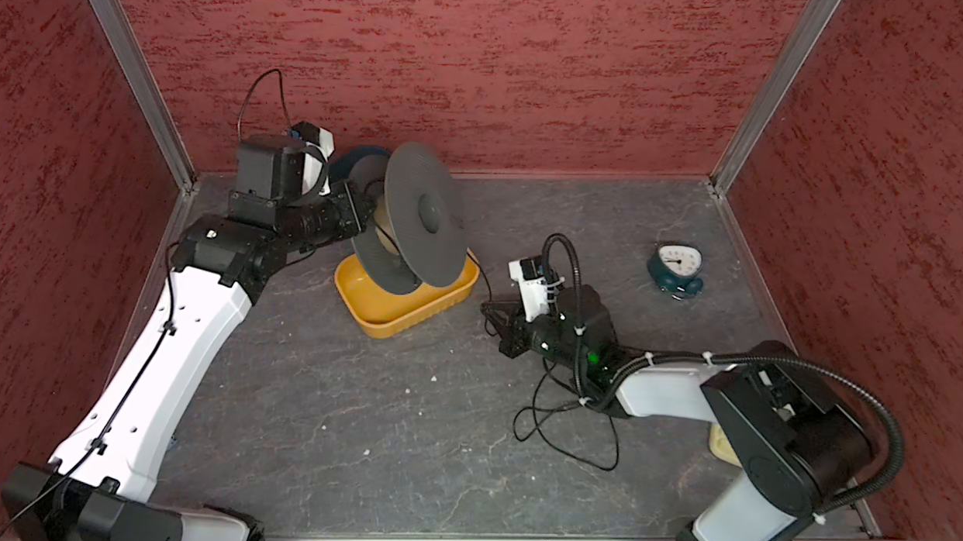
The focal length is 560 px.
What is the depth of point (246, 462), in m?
0.86
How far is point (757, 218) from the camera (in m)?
1.16
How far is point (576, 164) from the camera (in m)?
1.25
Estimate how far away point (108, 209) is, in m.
0.99
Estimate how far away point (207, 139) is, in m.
1.21
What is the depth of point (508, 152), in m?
1.22
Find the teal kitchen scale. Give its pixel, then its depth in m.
(675, 267), 1.044 m
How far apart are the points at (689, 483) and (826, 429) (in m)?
0.42
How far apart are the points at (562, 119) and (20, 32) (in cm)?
91.9
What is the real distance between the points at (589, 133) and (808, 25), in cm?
40.8
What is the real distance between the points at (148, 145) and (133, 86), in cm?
12.9
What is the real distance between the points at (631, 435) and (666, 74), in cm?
65.5
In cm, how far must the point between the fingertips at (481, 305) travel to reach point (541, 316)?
11.4
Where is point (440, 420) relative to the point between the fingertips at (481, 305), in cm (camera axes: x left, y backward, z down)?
6.7, 1.0, 18.2
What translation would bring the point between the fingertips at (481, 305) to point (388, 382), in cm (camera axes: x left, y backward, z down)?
15.3, -3.2, 13.3
